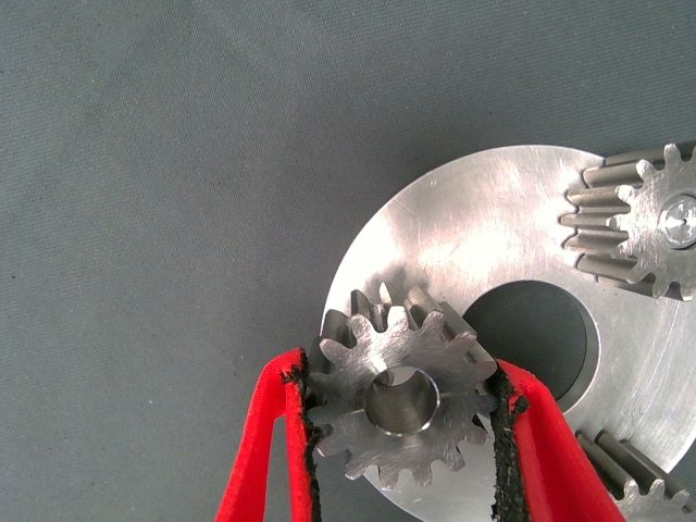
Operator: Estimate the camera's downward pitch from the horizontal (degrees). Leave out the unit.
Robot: 83
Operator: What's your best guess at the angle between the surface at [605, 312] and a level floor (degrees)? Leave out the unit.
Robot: 2
